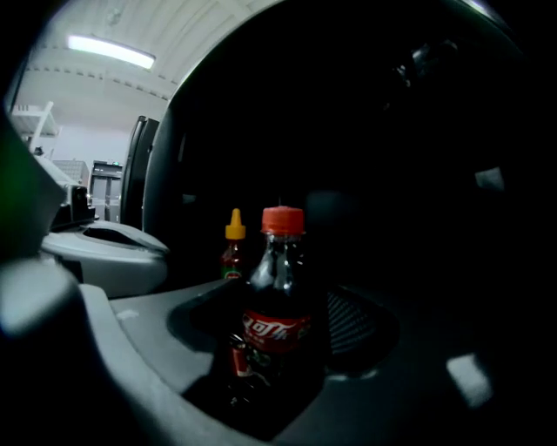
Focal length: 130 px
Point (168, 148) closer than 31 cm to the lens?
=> yes
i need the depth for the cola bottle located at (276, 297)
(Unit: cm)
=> I'd estimate 6.9 cm.
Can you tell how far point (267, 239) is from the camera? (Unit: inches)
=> It's about 3.2 in away.
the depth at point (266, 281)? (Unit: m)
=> 0.072 m from the camera.
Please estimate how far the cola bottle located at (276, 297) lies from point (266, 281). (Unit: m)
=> That's roughly 0.011 m.
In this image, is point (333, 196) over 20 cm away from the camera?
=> yes
